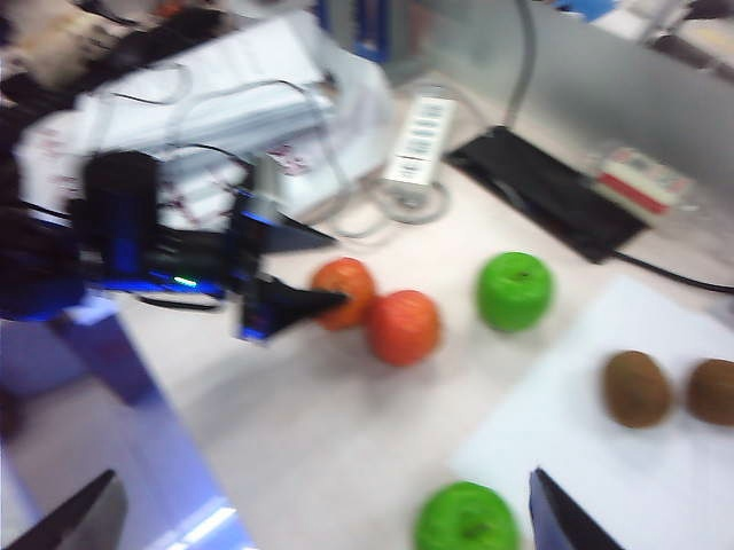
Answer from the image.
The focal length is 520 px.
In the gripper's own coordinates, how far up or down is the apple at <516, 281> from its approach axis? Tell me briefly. It's 189 millimeters down in the gripper's frame.
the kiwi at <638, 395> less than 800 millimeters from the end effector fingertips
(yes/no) Yes
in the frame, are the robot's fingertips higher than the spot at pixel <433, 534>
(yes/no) Yes.
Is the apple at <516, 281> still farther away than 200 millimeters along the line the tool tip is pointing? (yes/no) Yes
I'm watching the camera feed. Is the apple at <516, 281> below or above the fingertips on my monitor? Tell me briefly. The apple at <516, 281> appears above the fingertips in the frame.
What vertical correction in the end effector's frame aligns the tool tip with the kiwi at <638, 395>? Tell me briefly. Shift 245 millimeters down.
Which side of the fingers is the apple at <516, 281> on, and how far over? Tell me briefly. Estimate: 140 millimeters to the right.
